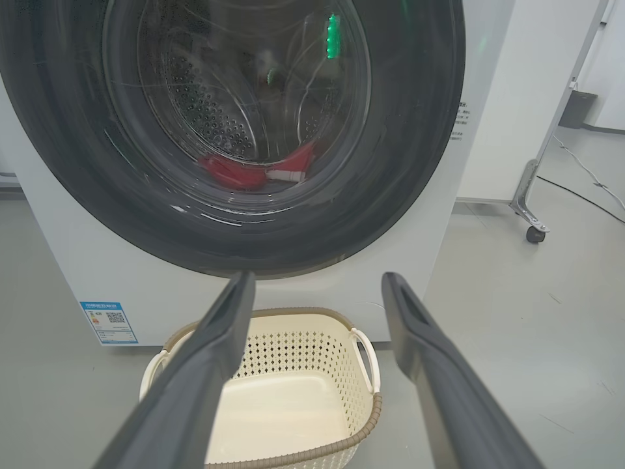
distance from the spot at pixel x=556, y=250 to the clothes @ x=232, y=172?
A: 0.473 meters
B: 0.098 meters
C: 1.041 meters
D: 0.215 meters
C
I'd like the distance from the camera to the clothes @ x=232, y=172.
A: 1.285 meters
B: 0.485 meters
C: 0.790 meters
B
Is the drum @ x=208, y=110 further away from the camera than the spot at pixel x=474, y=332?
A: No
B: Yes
A
